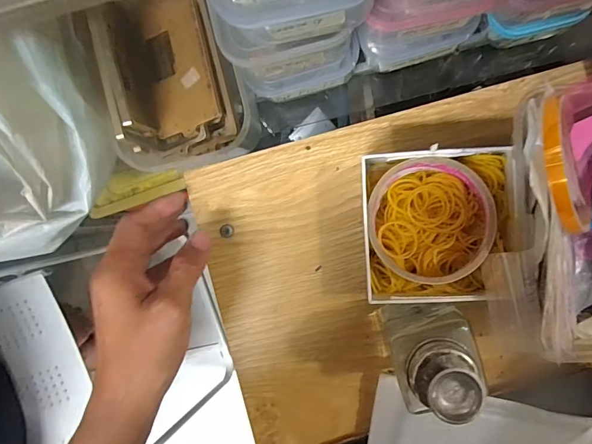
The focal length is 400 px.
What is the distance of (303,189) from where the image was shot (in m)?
0.32

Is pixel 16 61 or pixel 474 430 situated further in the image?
pixel 16 61

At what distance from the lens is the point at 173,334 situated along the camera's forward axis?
264 mm

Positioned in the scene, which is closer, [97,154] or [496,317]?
[496,317]

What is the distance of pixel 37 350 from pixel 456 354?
0.71 m

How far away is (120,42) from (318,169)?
0.30 meters

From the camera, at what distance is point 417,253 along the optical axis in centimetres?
28.2

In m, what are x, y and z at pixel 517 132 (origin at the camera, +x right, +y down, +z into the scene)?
(0.136, -0.055, 0.233)

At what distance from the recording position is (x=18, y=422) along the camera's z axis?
65.6 centimetres

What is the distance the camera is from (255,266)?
0.33 metres

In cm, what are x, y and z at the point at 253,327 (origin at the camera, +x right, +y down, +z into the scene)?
(-3.3, 8.6, 32.9)

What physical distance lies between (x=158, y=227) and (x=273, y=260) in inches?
3.62

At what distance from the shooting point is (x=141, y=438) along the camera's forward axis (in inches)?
10.34

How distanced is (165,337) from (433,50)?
391 mm

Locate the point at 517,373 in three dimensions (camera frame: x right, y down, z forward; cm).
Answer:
(17.5, 12.0, 30.0)

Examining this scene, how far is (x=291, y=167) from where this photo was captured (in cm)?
31.9

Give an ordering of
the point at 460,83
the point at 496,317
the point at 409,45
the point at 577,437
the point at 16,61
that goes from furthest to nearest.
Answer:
the point at 460,83 → the point at 409,45 → the point at 16,61 → the point at 577,437 → the point at 496,317

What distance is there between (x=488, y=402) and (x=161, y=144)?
17.17 inches

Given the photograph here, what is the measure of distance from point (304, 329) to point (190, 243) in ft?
0.37

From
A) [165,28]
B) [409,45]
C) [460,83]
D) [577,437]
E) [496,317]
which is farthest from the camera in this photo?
[460,83]

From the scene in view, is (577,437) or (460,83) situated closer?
(577,437)

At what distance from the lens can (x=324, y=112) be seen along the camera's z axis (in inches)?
28.99

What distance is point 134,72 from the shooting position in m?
0.48
